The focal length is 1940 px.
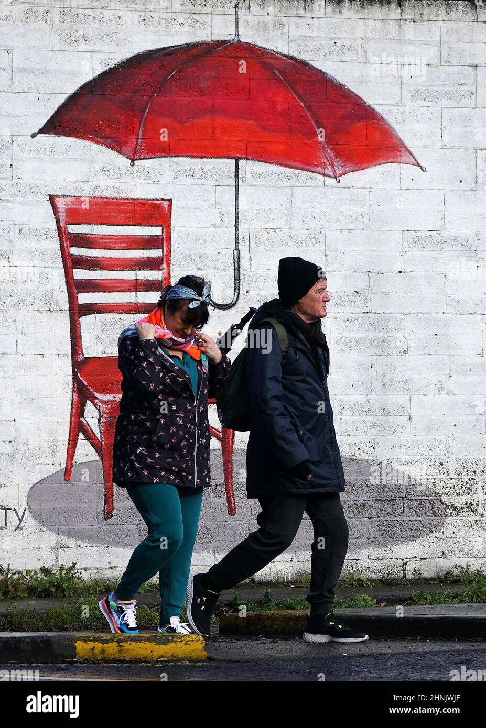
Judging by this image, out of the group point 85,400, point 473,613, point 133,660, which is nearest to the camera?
point 133,660

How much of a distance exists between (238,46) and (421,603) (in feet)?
14.9

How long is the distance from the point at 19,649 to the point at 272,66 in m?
6.34

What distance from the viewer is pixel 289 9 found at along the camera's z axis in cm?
1441

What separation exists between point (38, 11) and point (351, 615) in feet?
17.6

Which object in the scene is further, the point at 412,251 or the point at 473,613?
the point at 412,251

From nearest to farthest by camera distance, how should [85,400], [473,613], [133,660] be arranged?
1. [133,660]
2. [473,613]
3. [85,400]

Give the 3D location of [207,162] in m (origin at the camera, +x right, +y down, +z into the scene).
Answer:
(-0.26, -1.47, 14.16)

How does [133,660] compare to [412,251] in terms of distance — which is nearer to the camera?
[133,660]

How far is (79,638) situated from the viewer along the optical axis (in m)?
9.29

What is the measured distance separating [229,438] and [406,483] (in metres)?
1.37

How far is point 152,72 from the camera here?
14.1 metres

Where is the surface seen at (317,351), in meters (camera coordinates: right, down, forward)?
(0.40, -0.07, 10.51)

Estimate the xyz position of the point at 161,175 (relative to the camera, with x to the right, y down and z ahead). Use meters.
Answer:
(-0.59, -1.37, 14.04)

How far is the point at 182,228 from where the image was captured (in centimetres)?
1405

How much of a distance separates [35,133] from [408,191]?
2849 mm

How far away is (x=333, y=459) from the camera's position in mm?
10156

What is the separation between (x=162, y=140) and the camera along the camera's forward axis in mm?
14055

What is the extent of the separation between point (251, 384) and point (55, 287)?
13.5ft

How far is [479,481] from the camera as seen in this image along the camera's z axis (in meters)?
14.4

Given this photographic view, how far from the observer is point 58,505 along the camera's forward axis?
44.5 ft

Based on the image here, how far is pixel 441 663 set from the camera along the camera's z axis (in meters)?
8.94

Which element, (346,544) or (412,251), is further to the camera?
(412,251)
